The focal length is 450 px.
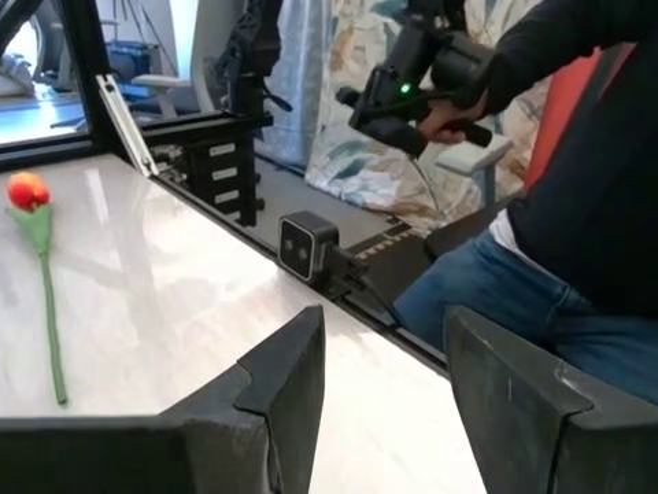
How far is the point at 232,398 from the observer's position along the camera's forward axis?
63 mm

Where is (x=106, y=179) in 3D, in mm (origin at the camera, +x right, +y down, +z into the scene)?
(-286, -87, 577)

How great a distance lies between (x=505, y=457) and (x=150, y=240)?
1.397 ft

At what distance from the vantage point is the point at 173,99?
2221 millimetres

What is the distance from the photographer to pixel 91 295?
362 mm

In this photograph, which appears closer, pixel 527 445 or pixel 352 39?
pixel 527 445

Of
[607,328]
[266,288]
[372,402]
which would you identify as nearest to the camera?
[372,402]

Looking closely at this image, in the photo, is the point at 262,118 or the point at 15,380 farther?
the point at 262,118

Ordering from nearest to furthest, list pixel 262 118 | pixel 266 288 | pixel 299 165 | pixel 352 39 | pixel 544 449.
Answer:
1. pixel 544 449
2. pixel 266 288
3. pixel 262 118
4. pixel 352 39
5. pixel 299 165

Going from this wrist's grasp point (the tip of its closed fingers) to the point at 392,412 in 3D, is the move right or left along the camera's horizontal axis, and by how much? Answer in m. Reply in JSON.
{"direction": "right", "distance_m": 0.026}

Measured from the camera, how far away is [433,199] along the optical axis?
2491 millimetres

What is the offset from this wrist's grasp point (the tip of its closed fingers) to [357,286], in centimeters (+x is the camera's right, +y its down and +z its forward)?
(0.8, 1.0, 23.7)

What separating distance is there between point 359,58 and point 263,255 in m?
2.362

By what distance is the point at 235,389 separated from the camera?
2.61 inches

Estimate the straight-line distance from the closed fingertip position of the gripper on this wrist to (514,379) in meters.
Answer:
0.042

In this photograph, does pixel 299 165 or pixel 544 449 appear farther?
pixel 299 165

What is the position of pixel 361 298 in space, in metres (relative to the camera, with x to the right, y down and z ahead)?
(0.025, 0.041, 0.349)

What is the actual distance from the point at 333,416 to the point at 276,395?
22.2 centimetres

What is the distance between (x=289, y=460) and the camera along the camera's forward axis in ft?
0.229

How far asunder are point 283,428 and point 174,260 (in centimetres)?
37.6

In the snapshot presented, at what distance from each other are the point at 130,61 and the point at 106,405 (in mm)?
4359

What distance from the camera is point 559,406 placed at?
5.9cm

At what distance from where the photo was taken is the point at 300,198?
2829mm

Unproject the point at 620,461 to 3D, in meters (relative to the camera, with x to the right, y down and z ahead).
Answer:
(0.032, 0.024, 0.047)

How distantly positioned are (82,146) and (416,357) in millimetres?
567

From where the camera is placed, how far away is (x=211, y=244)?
1.457 feet

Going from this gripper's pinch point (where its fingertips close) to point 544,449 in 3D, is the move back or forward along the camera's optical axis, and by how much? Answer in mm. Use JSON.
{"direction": "back", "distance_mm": 47}
